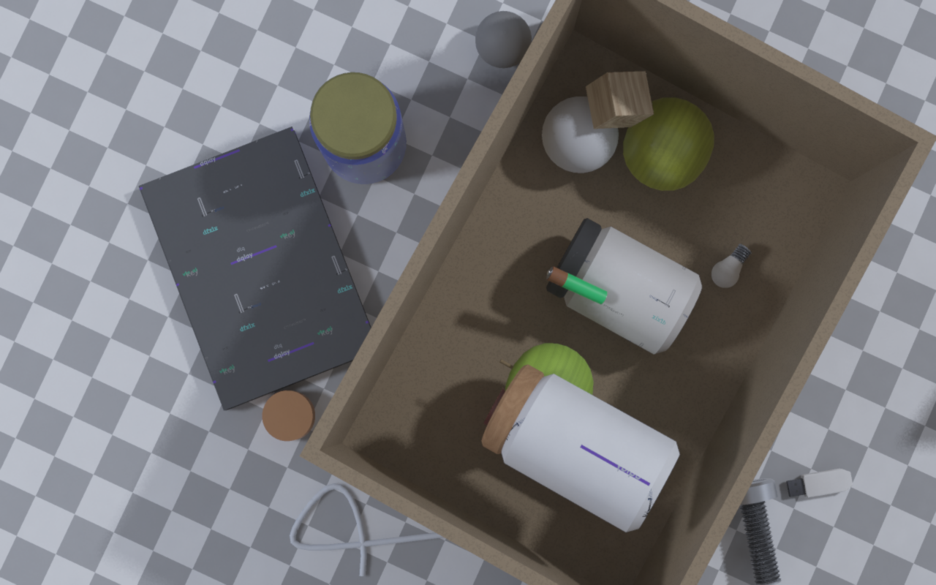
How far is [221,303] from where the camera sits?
1091mm

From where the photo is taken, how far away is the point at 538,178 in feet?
3.65

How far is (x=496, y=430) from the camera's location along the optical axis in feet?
3.10

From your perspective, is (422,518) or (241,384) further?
(241,384)

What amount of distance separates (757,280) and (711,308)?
41 millimetres

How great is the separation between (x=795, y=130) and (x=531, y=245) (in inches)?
8.37

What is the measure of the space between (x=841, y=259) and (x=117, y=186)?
539 mm

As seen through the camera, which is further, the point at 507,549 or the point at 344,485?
the point at 344,485

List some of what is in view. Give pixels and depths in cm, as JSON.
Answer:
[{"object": "ball", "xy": [577, 137], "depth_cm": 105.7}, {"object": "cylinder", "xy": [288, 415], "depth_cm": 108.0}]

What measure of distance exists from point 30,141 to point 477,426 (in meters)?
0.41

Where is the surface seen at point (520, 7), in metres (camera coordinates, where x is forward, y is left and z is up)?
(1.124, -0.040, 0.220)

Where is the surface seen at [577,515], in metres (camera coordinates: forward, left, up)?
(1.092, -0.082, -0.167)

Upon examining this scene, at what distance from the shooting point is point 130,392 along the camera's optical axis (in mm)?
1102

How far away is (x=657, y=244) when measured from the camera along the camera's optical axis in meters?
1.11

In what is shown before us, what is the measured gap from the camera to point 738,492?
0.93 metres

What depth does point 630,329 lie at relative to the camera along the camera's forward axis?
1050 millimetres

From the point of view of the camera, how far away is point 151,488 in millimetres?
1096
